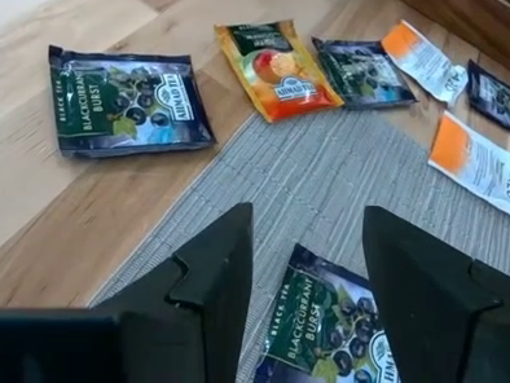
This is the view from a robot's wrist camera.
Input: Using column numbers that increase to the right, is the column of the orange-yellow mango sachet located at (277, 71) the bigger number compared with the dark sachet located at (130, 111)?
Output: Yes.
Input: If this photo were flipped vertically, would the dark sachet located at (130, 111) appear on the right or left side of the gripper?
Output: Left.
